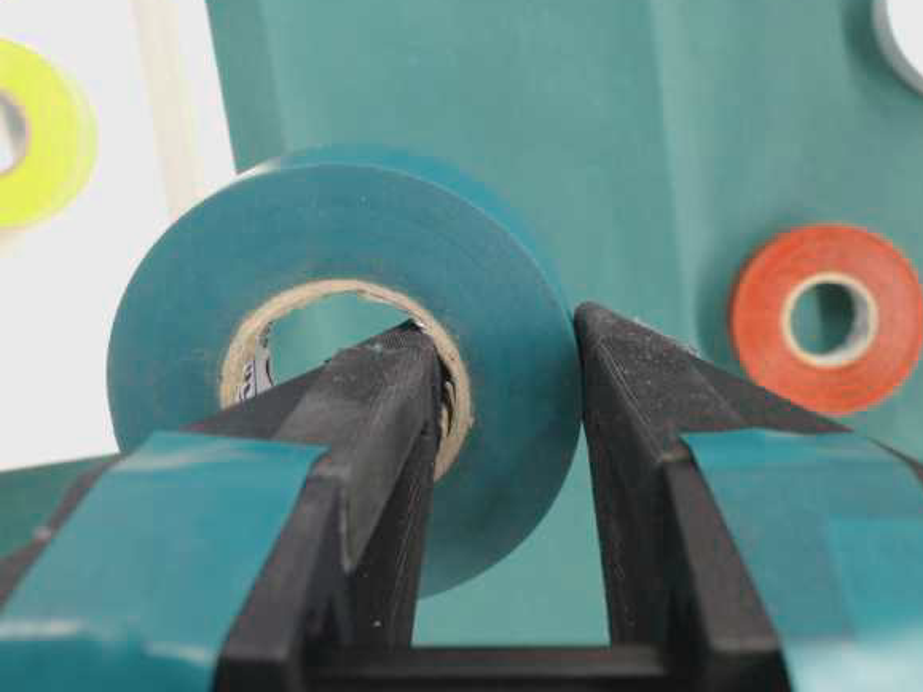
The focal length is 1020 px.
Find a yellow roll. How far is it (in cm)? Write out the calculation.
Position in the image: (51, 166)
Endpoints: (47, 62), (47, 214)
Apparent span = 214 - 62 = 152 px
True span ≈ 6.0 cm
Depth = focal length * true span / apparent span = 1020 * 6.0 / 152 = 40.3 cm
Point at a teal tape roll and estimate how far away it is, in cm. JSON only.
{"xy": [399, 222], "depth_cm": 14.2}
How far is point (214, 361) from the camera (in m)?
0.15
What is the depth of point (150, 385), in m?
0.15
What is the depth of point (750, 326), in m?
0.41
